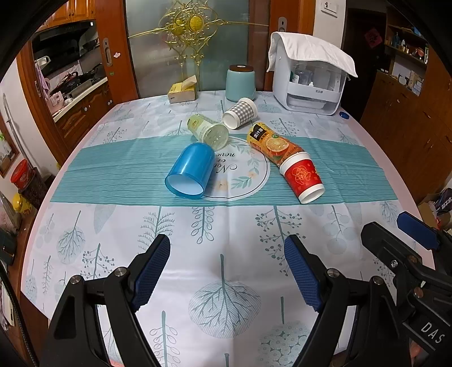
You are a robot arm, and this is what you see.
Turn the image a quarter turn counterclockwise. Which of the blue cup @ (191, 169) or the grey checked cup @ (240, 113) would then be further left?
the grey checked cup
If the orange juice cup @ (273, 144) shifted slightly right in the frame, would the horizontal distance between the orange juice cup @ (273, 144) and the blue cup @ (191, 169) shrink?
no
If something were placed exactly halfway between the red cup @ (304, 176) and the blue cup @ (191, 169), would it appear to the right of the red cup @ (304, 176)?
no
